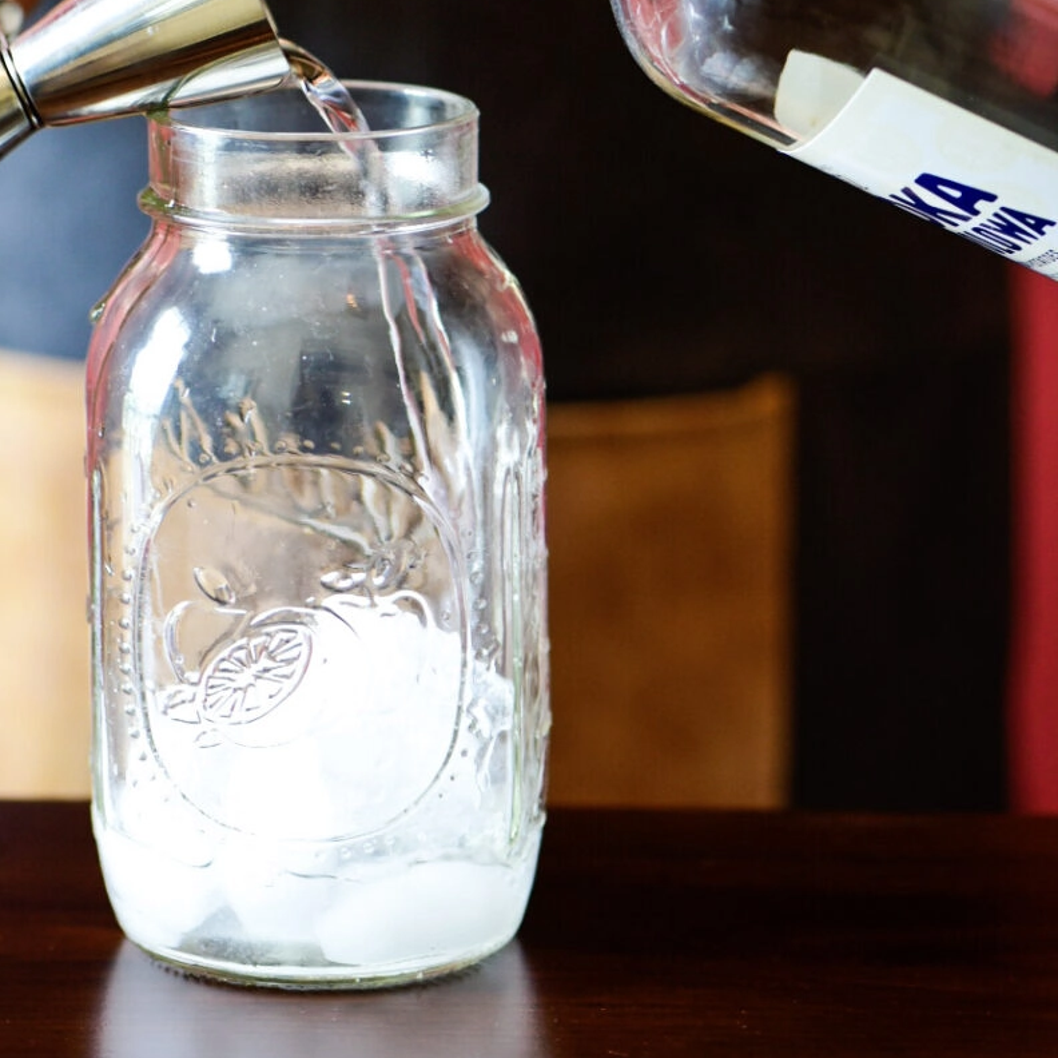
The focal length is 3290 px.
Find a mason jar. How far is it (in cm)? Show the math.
Pixel: (317, 552)
Edge pixels: (298, 96), (322, 982)
Size in the image = sqrt((322 - 298)^2 + (982 - 96)^2) = 886 px
Physical size: about 17.0 cm
Distance = focal length * physical size / size in the image = 3290 * 17.0 / 886 = 63.1 cm
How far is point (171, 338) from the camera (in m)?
0.634
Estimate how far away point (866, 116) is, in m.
0.615
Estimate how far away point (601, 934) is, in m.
0.649
